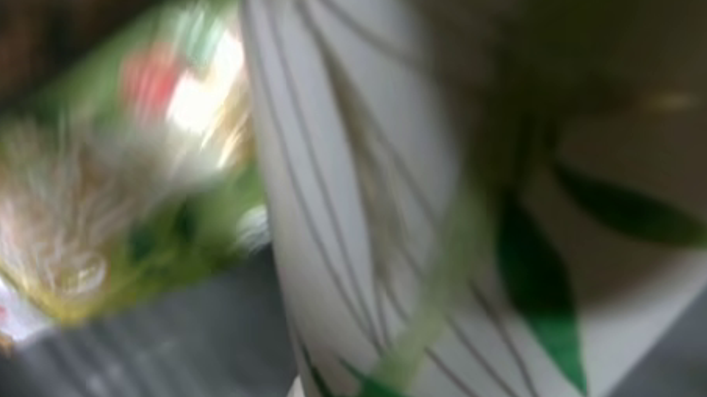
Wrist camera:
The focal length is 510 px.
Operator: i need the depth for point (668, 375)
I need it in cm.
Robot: 16.9 centimetres
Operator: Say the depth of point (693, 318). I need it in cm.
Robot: 16.8 centimetres
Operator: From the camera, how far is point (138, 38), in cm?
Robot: 13.9 centimetres
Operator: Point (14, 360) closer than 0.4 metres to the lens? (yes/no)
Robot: yes
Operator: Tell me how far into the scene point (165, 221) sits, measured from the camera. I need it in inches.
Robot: 5.8 inches
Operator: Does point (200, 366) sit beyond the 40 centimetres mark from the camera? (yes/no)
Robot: no
